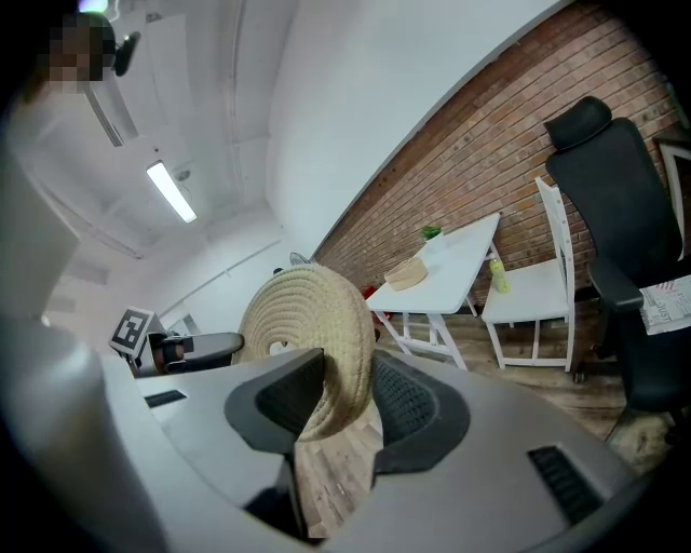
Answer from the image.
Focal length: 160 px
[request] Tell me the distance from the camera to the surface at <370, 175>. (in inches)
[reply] 44.8
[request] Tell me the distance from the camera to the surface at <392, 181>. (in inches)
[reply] 46.1
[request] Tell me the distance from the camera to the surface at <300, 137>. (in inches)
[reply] 55.1
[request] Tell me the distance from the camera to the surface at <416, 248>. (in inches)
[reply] 53.7
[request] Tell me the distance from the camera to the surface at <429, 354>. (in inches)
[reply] 45.8
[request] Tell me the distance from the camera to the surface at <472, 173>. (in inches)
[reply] 28.4
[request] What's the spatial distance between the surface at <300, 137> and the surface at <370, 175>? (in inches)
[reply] 39.0
